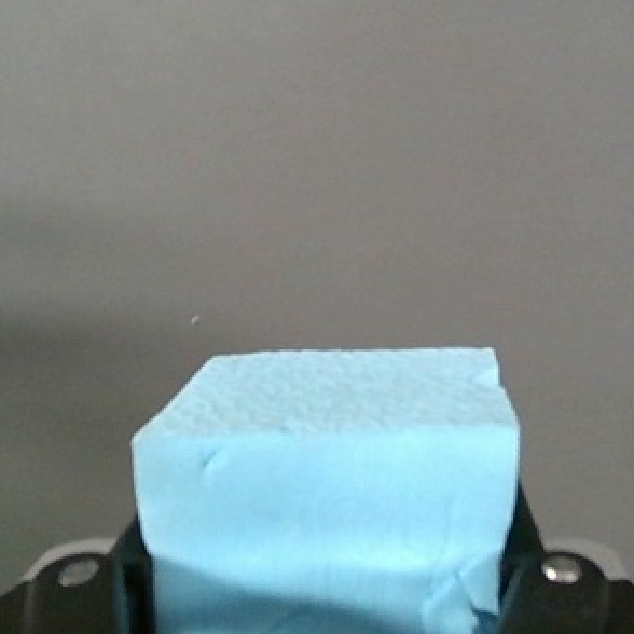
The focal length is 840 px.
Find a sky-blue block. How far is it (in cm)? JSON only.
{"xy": [324, 492], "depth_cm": 12.5}
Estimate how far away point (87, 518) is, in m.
0.581
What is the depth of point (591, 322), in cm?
51.8
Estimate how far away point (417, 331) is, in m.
0.534
